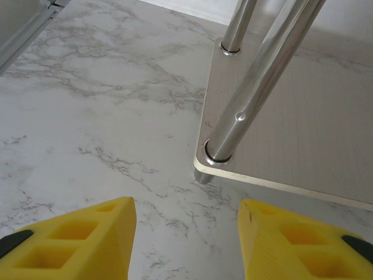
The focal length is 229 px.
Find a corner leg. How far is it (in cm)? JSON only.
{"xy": [244, 99], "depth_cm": 14.7}
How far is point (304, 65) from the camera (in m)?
0.314
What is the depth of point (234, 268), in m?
0.232
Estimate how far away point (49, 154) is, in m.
0.261
